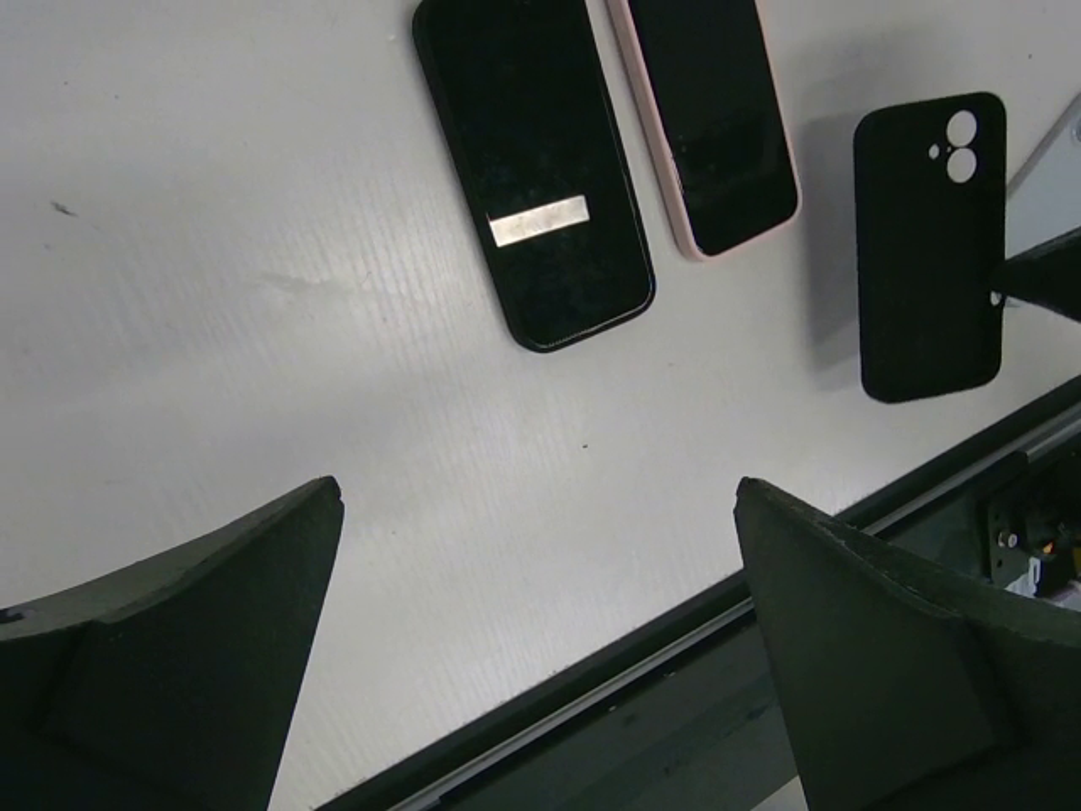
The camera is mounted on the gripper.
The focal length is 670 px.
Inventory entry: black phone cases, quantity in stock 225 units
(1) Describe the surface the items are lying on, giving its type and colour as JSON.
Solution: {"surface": "flat tabletop", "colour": "white"}
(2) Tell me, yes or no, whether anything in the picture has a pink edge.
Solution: Yes, one item does.
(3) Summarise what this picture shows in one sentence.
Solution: Dark gripper jaws reach over a pale tabletop holding two phone-like items with dark faces, one of them edged in pink, while a black phone case with camera holes is at the right.
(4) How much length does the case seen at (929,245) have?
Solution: Approx. 0.148 m.
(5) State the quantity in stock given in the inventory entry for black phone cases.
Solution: The entry lists 225 units in stock.
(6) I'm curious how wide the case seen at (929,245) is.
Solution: Approx. 0.076 m.
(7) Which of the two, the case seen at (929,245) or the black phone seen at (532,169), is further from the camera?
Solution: The case.
